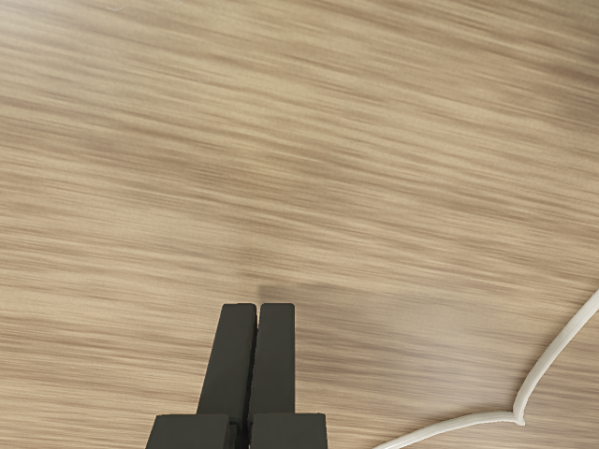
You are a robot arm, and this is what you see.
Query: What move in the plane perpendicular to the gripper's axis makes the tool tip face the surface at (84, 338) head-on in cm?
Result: left: 5.8 centimeters, then down: 1.3 centimeters
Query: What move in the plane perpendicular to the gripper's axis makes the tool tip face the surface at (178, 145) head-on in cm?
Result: left: 1.9 centimeters, then up: 5.0 centimeters
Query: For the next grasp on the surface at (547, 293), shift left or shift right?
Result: right
